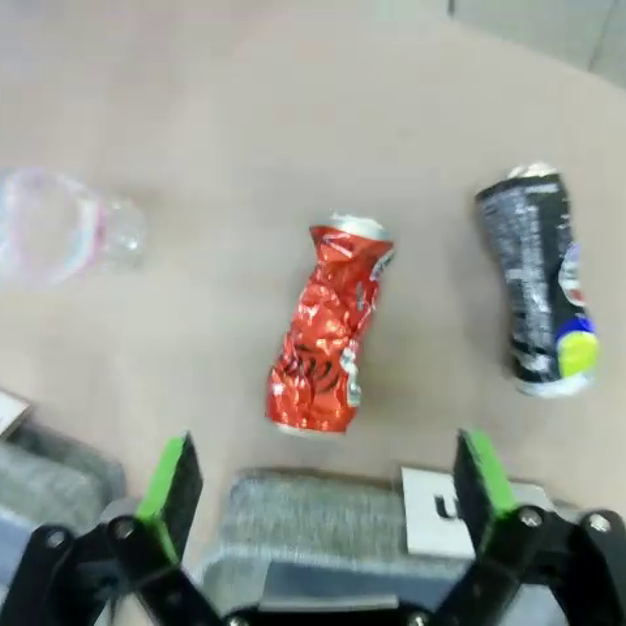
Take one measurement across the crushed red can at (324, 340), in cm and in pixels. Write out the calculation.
Actual span ~ 12.3 cm
Edge pixels: (304, 432), (353, 217)
Span in pixels = sqrt((353 - 304)**2 + (432 - 217)**2) = 221 px
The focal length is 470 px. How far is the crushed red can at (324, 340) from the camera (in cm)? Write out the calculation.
Distance from the camera = focal length * actual span / span in pixels = 470 * 12.3 / 221 = 26.2 cm
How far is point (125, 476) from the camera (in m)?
0.320
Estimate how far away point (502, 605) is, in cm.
6.9
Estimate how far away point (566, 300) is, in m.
0.254
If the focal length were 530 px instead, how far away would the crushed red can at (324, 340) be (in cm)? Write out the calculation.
Distance from the camera = focal length * actual span / span in pixels = 530 * 12.3 / 221 = 29.5 cm
